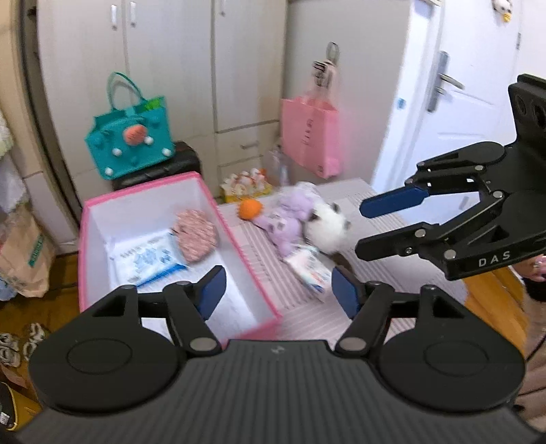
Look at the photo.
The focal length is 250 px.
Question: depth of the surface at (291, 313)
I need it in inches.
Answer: Maybe 14 in.

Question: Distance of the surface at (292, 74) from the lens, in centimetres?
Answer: Approximately 107 cm.

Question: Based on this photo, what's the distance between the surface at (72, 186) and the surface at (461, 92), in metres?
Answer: Best guess: 1.69 m.

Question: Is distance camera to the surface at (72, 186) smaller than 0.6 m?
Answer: no

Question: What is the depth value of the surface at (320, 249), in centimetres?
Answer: I'd estimate 44 cm.

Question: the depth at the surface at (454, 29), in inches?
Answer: The surface at (454, 29) sits about 20 in away.

